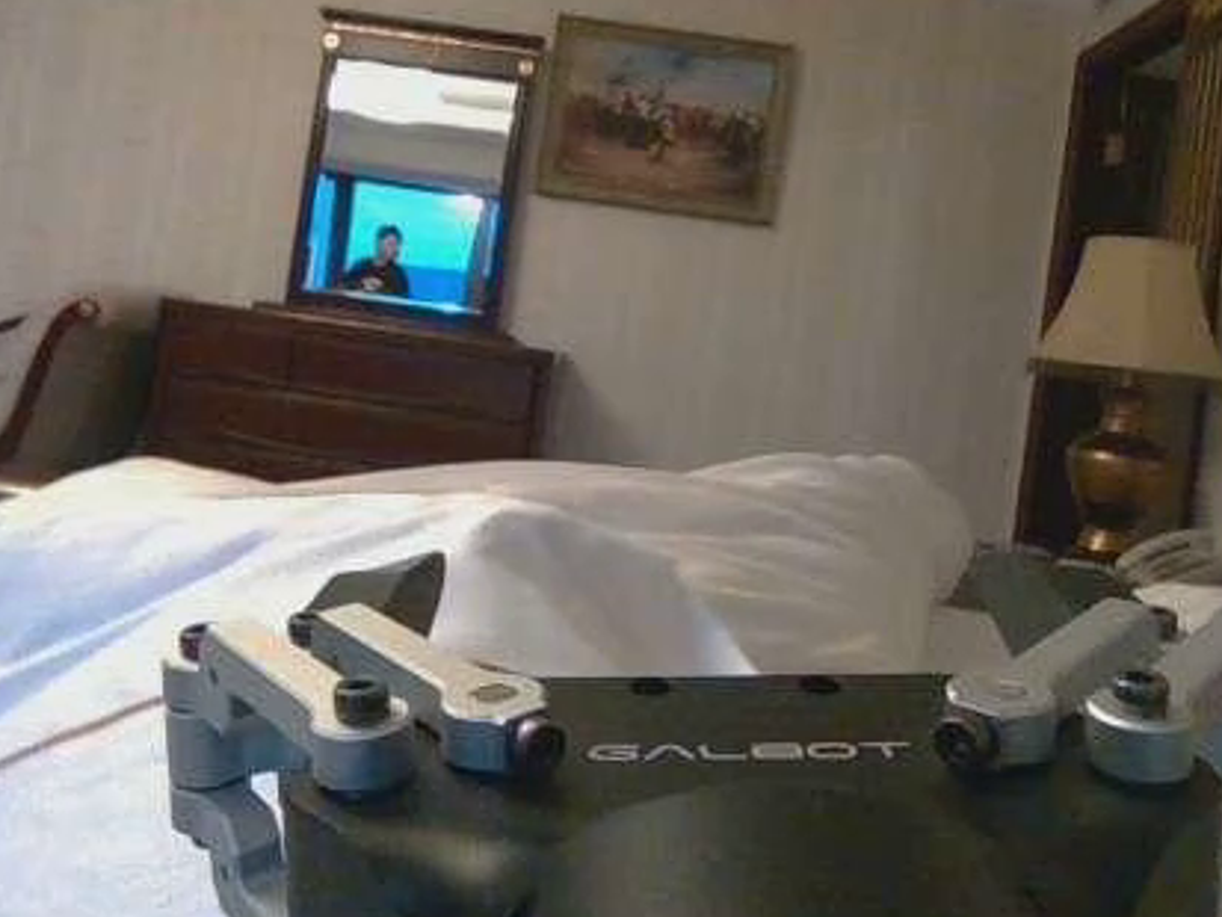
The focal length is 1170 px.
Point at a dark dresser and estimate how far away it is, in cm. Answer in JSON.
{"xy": [273, 394], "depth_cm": 331.7}
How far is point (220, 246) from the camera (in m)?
3.794
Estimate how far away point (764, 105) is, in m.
3.823
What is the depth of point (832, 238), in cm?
381.4
